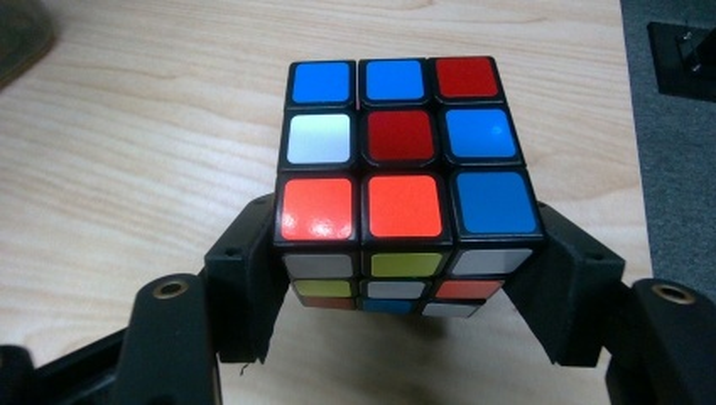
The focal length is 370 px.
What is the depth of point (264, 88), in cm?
18.5
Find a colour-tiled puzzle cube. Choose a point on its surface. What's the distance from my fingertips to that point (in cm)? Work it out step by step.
Where the fingertips would meet: pixel (386, 223), depth ~ 11.2 cm
Colour-tiled puzzle cube: pixel (409, 223), depth ~ 6.8 cm
Forward = object depth - fingertip depth = 6.8 - 11.2 = -4.4 cm
Right of the fingertips ~ 0.1 cm
Down from the fingertips ~ -0.3 cm
Distance = sqrt(forward**2 + right**2 + down**2) = sqrt((-4.4)**2 + 0.1**2 + (-0.3)**2) = 4.4 cm
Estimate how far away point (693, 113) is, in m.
1.01
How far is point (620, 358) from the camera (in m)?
0.06
